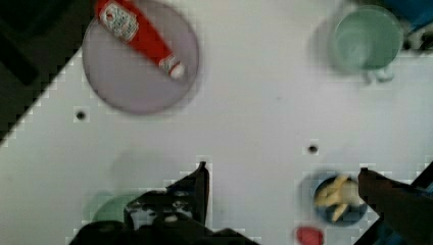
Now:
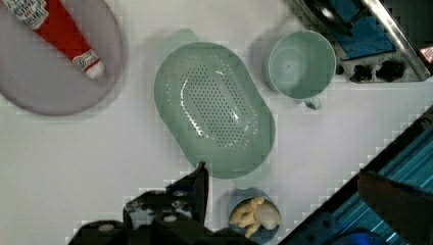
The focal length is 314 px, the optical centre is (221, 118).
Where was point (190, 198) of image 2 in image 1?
on the gripper
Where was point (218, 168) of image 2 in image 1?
hidden
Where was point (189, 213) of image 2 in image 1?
on the gripper
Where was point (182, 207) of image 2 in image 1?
on the gripper
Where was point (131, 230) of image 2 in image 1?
on the gripper
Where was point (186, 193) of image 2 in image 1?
on the gripper
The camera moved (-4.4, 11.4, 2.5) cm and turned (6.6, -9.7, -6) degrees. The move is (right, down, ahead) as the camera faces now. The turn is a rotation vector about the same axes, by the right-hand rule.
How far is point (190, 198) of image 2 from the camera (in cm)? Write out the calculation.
Match in image 1: it moves with the camera, so can't triangulate
Depth by eye ≈ 11.8 cm
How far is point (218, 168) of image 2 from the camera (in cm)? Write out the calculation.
Match in image 1: hidden, so can't triangulate
Depth by eye ≈ 50.2 cm
